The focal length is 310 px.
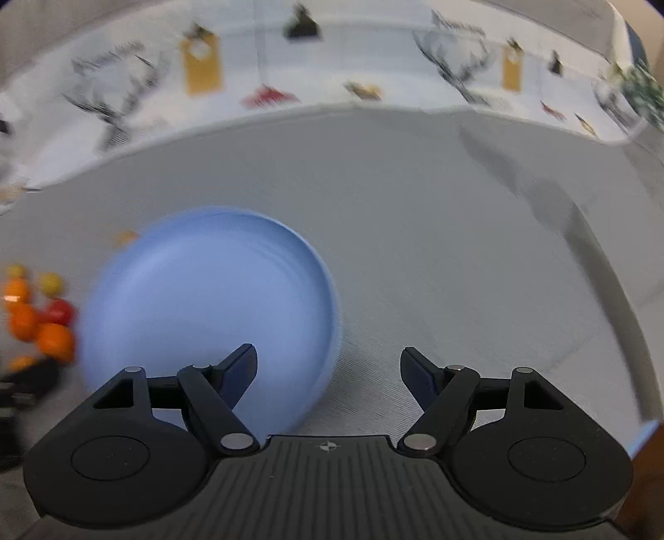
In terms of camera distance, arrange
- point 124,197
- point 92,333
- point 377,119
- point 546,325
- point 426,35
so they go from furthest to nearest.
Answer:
point 426,35 > point 377,119 > point 124,197 > point 546,325 > point 92,333

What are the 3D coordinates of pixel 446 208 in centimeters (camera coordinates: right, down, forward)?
(11.5, -6.8, 28.5)

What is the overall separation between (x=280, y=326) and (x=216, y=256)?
8.4 centimetres

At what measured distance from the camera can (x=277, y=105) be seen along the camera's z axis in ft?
1.268

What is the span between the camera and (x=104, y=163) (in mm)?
343

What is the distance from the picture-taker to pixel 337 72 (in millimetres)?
434

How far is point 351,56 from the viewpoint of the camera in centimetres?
42.4

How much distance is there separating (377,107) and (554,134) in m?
0.319

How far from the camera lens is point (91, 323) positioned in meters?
0.187

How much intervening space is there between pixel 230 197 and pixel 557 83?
30.84 inches

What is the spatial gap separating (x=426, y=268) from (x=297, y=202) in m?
0.132

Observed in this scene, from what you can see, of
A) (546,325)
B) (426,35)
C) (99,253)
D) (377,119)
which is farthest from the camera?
(426,35)

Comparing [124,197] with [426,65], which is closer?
[124,197]

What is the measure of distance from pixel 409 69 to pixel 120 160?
0.496 m

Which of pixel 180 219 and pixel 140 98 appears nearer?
pixel 180 219

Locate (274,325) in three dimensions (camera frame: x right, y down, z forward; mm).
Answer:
(-39, 34, 217)

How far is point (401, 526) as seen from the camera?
0.117ft

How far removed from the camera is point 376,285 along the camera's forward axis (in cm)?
24.0

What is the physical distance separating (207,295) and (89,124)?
447mm

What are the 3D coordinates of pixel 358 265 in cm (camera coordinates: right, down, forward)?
(2.3, -1.0, 25.0)

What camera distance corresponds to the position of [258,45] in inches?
15.01

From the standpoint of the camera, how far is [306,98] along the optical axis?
0.394 meters
